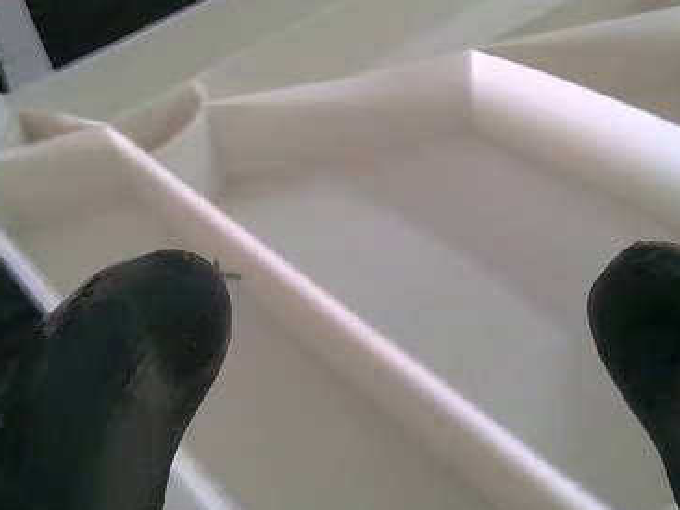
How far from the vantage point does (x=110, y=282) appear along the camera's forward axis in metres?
0.084

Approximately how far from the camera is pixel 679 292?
0.268 feet

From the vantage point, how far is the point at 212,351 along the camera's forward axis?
0.099m

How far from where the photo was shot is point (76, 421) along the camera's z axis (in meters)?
0.066

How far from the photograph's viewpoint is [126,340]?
74 millimetres
